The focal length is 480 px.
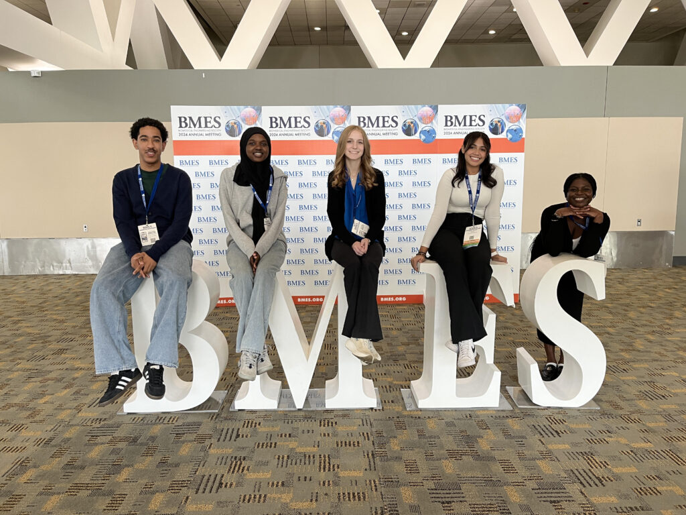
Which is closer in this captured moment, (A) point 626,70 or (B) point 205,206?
(B) point 205,206

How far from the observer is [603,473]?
85.9 inches

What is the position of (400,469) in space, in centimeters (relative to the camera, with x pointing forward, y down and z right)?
(223, 97, 27)

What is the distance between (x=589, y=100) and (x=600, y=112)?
24cm

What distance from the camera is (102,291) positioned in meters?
2.54

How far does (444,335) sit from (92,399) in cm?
218

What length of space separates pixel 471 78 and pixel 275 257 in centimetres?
429

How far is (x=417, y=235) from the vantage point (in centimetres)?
514

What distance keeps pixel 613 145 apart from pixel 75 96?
7.11 meters

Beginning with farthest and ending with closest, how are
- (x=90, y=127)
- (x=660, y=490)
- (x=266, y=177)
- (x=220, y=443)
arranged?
(x=90, y=127), (x=266, y=177), (x=220, y=443), (x=660, y=490)

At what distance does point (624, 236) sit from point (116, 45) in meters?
7.49

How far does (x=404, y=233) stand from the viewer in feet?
16.9

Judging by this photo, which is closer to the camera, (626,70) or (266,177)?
(266,177)

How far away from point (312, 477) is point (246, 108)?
151 inches

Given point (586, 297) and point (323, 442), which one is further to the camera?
point (586, 297)

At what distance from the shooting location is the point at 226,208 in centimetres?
297

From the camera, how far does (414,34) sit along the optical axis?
11.1m

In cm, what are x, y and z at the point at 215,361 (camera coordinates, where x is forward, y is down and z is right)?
(281, 60, -74)

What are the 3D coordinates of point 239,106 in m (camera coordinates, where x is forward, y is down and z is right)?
(4.90, -1.52, -1.05)

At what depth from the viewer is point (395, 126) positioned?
5000 mm

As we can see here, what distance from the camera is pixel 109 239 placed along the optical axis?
6641mm

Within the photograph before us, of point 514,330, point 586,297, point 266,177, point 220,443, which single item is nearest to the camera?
point 220,443

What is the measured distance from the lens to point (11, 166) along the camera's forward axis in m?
6.40
